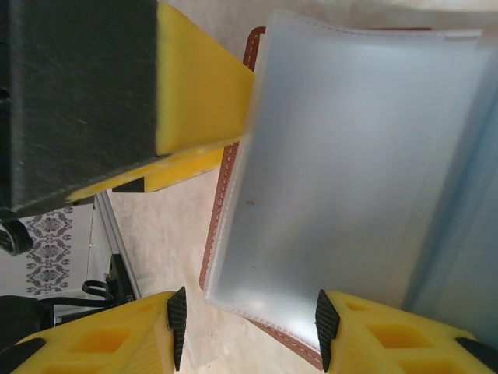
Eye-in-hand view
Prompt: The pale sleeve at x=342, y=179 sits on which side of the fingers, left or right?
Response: right

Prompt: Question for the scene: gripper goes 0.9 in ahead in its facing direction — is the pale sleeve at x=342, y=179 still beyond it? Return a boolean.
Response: false

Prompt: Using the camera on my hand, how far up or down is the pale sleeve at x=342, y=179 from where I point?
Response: up by 1.5 in

